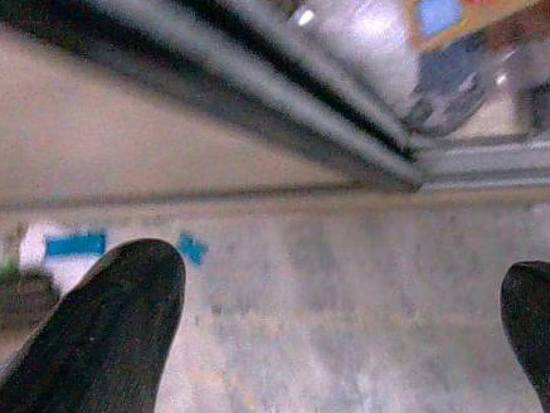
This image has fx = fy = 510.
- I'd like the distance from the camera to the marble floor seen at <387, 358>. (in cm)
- 71.6 cm.
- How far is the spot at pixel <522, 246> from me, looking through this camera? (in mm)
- Its depth is about 623 mm.
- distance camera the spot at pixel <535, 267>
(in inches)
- That's 3.5 in.
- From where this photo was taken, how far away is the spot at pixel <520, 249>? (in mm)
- Somewhere near 621 mm.
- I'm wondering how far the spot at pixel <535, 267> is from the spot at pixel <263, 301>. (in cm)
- About 74.3 cm.
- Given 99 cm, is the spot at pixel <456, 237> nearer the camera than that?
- Yep.
